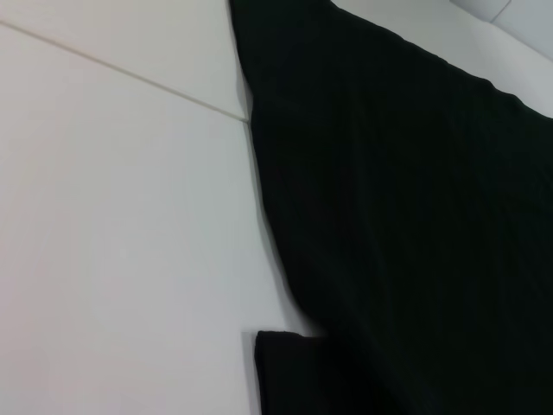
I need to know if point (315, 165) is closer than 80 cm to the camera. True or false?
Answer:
True
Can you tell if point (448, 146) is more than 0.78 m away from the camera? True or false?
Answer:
False
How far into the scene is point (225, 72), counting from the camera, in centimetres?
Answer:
36.9
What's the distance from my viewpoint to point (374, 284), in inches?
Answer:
11.4
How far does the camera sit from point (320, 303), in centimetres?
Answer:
26.3
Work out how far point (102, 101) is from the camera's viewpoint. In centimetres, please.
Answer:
28.2
